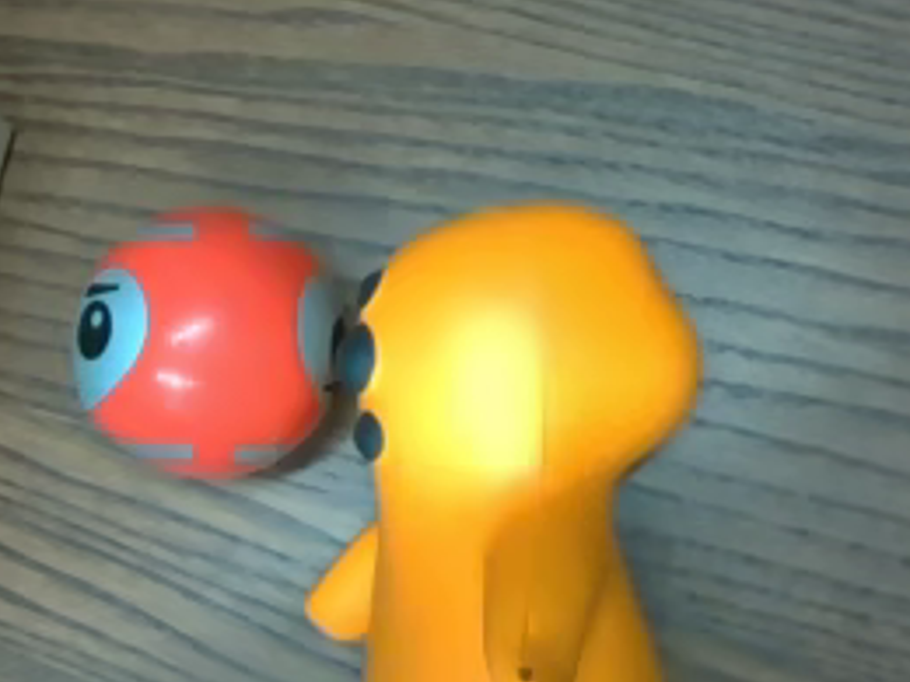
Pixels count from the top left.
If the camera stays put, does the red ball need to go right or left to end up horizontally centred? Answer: right
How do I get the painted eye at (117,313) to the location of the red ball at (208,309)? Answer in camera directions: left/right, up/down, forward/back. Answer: right by 1.9 centimetres, up by 0.1 centimetres and back by 0.2 centimetres
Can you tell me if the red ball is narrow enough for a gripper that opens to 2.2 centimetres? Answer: nope
